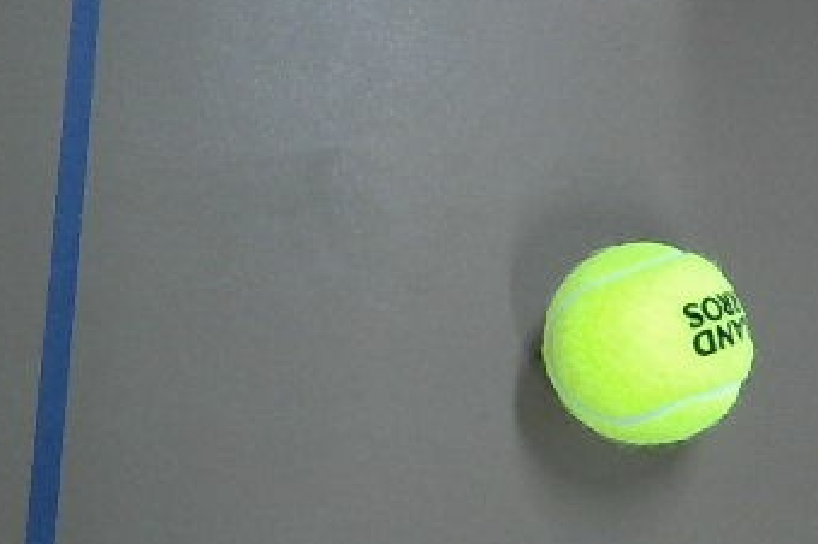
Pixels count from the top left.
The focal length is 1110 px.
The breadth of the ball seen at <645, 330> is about 66 mm.
